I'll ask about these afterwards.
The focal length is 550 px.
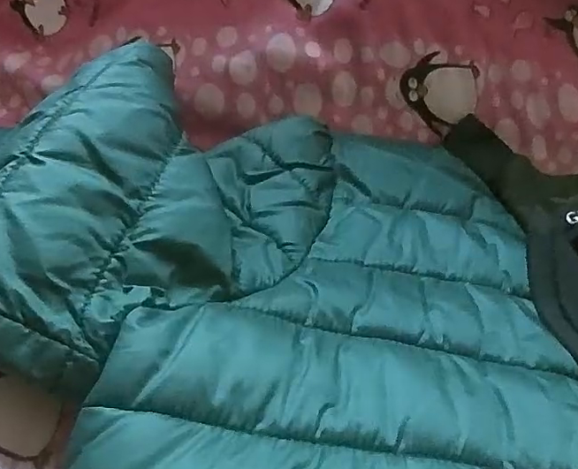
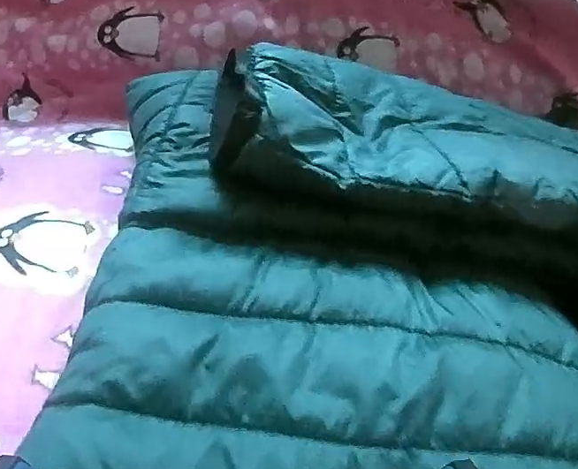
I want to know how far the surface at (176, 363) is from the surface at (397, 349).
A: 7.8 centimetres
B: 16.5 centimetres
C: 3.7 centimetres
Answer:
A
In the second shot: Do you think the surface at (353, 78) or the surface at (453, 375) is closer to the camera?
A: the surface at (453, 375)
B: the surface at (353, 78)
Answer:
A
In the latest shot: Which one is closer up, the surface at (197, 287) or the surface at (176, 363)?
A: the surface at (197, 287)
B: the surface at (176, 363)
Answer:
B
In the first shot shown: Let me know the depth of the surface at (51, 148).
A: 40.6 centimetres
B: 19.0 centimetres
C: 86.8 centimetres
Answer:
B
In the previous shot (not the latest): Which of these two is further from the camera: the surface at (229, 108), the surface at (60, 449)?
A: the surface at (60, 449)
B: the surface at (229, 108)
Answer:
B
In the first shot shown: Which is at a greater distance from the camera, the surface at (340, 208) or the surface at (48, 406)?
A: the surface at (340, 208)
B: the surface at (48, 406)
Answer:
A
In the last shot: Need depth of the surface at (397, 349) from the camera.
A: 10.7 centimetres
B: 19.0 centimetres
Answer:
B
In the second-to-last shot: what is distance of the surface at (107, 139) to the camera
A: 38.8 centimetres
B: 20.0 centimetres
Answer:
B
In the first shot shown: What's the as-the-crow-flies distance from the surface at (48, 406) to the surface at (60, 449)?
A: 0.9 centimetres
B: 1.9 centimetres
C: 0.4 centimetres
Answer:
B
